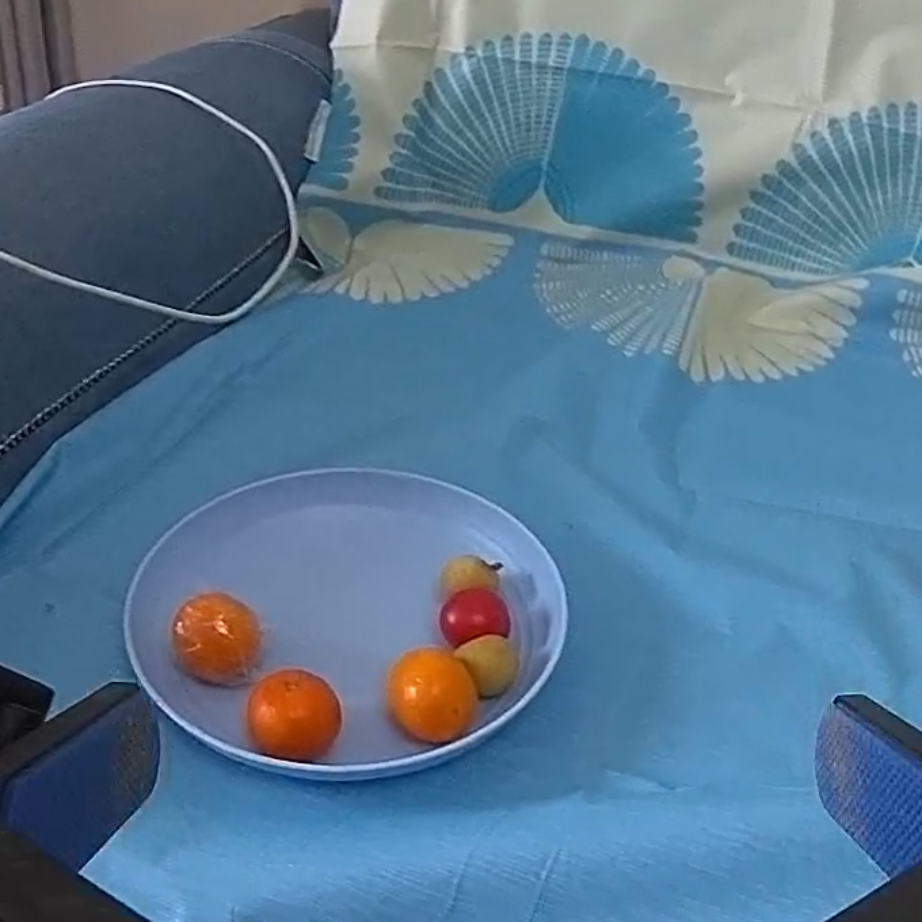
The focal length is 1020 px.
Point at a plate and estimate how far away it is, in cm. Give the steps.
Position in the image: (336, 556)
Edges: (125, 625), (566, 625)
Apparent span = 566 − 125 = 441 px
Actual span ≈ 19.6 cm
Depth = focal length × actual span ÷ apparent span = 1020 × 19.6 ÷ 441 = 45.3 cm
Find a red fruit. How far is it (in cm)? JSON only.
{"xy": [472, 612], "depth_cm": 44.4}
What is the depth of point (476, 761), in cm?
40.0
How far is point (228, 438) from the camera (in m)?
0.586
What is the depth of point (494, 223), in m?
0.813
